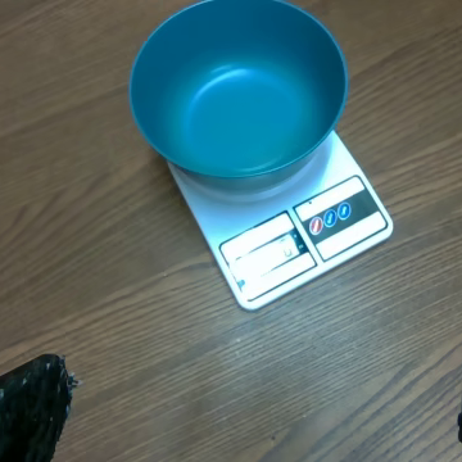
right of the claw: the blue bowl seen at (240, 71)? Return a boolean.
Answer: False
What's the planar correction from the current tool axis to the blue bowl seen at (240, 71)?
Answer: You'd move 2.9 centimeters left and 3.6 centimeters up.
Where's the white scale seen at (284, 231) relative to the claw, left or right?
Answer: Right, no doubt.
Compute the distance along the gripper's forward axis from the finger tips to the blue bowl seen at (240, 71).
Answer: Approximately 34.6 centimeters.
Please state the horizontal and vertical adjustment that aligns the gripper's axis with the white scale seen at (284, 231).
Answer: Shift 1.1 centimeters right and 8.7 centimeters down.
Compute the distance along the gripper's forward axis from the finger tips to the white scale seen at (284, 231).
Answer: Close to 25.6 centimeters.
